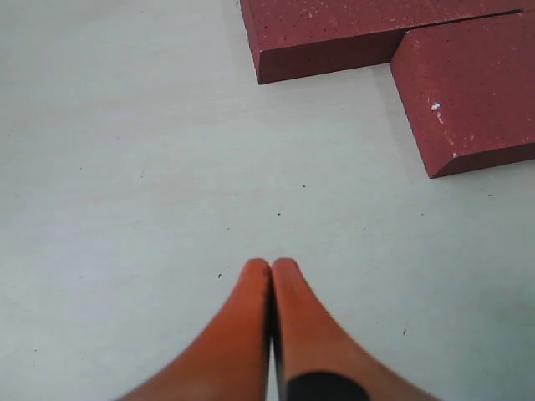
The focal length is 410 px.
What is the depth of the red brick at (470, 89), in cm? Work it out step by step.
Physical size: about 12.5 cm
Edge pixels: (460, 23), (483, 167)
Apparent size = sqrt((483 - 460)^2 + (167 - 23)^2) = 146 px
Distance from the camera = focal length * physical size / apparent size = 410 * 12.5 / 146 = 35.1 cm
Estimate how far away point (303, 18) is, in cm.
35.6
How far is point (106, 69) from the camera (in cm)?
38.8
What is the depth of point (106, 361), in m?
0.309
